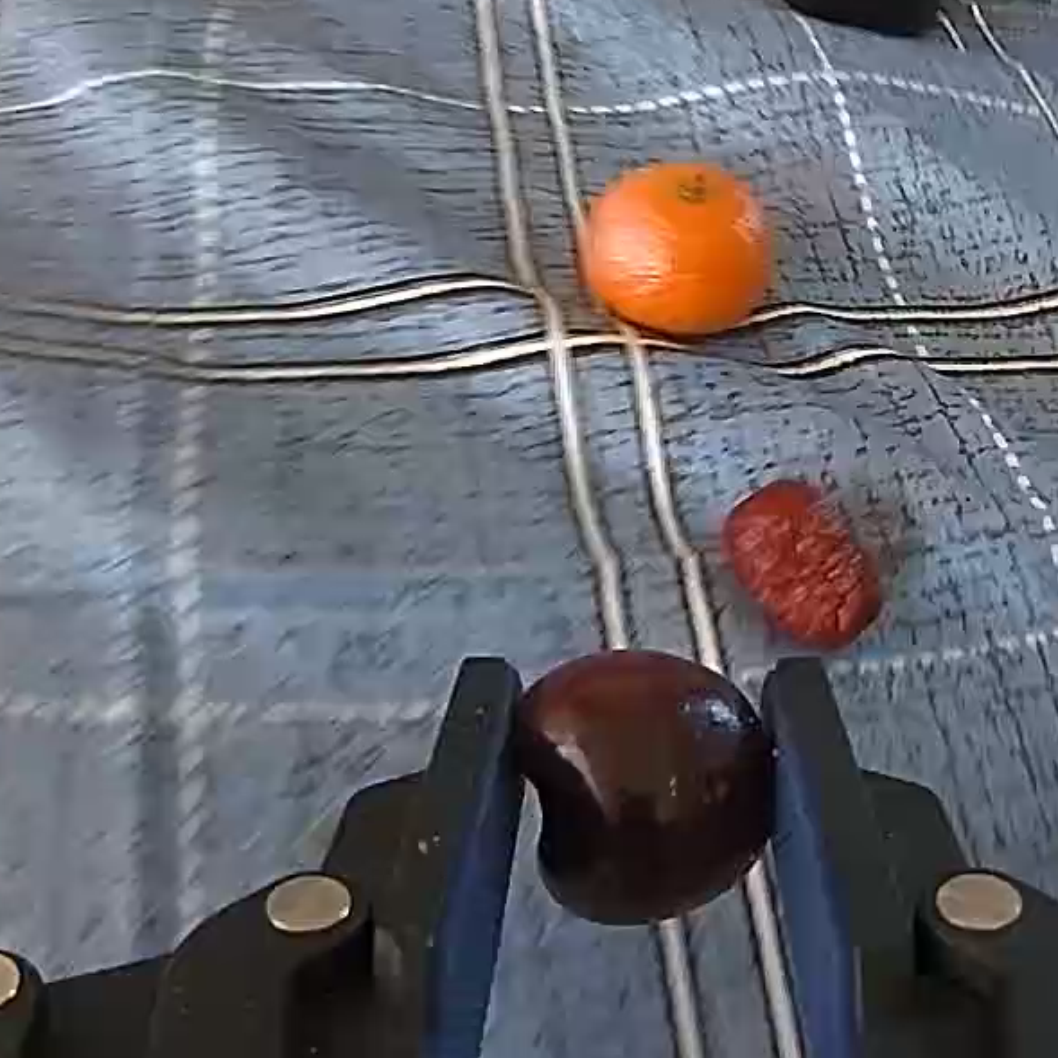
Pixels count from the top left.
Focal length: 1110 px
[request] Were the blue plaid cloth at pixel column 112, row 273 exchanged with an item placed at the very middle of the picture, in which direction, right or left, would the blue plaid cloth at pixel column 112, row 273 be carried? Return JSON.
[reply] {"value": "right"}
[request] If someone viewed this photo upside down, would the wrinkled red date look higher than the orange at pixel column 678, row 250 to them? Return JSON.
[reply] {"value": "yes"}
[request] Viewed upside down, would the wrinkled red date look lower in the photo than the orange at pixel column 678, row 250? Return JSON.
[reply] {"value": "no"}
